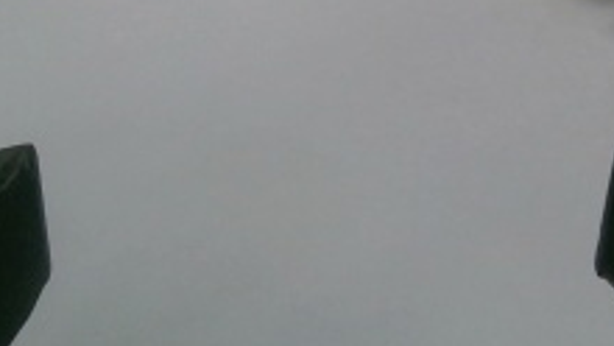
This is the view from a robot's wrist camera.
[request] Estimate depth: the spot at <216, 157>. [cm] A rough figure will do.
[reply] I'd estimate 26 cm.
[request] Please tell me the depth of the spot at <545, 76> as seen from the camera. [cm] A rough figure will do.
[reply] It's roughly 34 cm from the lens.
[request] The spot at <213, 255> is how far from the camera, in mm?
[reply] Somewhere near 217 mm.
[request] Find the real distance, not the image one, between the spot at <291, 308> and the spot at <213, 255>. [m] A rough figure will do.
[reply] approx 0.04 m
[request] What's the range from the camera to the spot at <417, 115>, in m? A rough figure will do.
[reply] The spot at <417, 115> sits about 0.30 m away.
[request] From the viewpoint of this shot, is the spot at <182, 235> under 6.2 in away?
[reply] no
